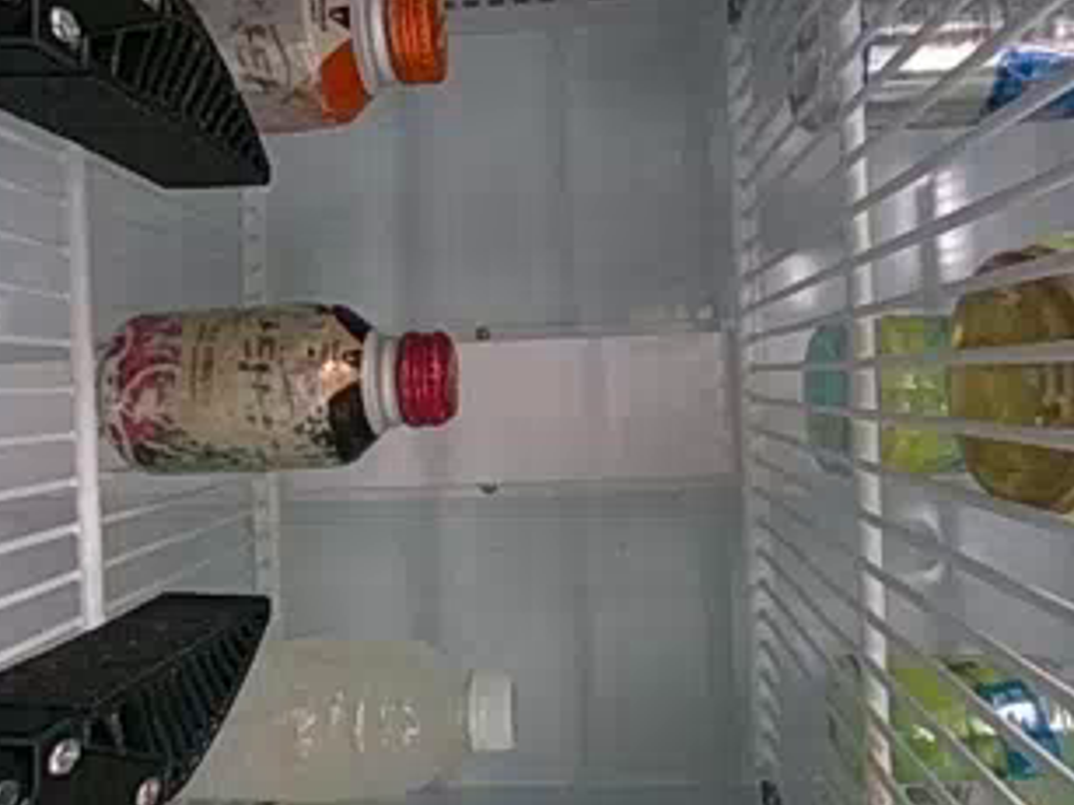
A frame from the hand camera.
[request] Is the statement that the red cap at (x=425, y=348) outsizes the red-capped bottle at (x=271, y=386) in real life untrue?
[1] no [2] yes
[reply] [2] yes
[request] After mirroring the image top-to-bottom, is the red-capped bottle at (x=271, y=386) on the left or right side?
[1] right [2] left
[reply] [2] left
